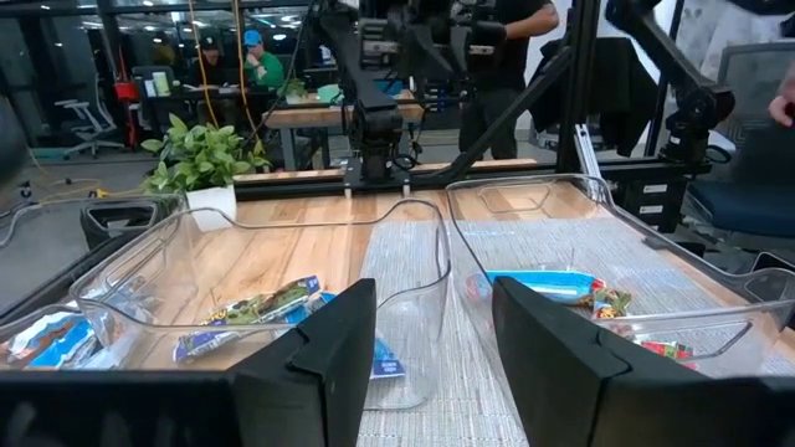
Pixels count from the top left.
Measured from the fingertips, the bins seen at (434,292) is 13.0 inches away.
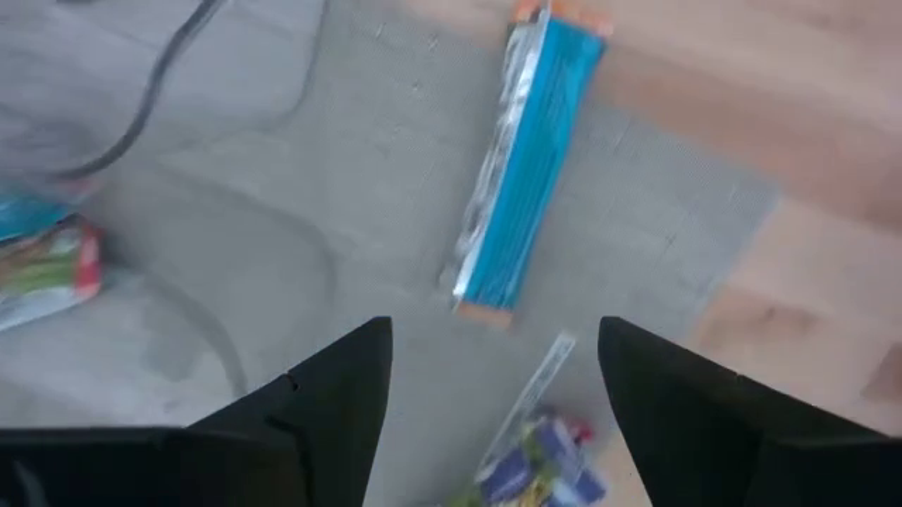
Measured from the fingertips, the blue-and-white bar seen at (529,161) is 3.9 inches away.
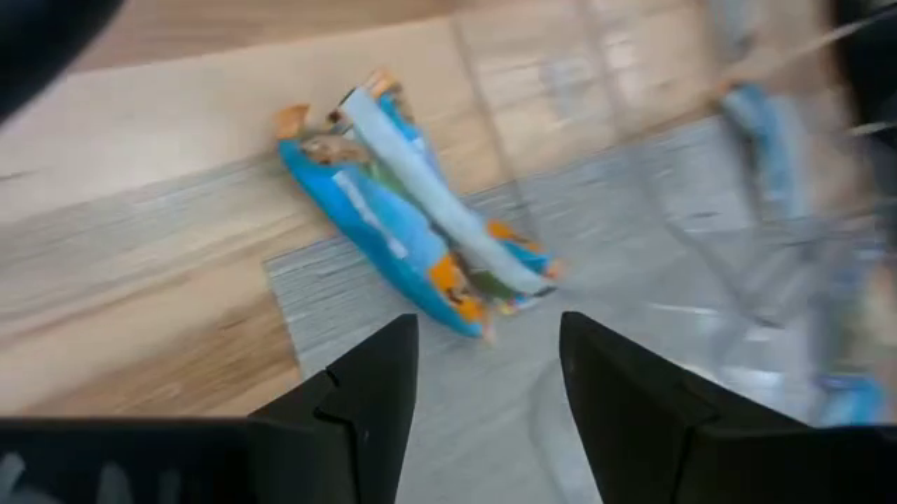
Measured from the fingertips, the granola bar wrappers seen at (414,210) is 4.2 inches away.
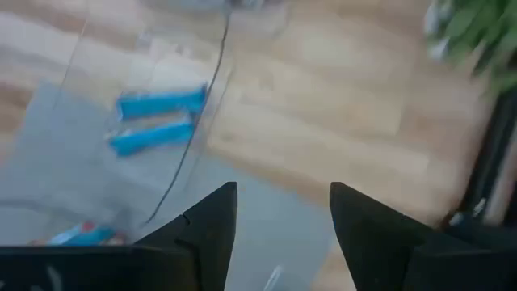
Measured from the fingertips, the plant seen at (477,32) is 11.3 inches away.
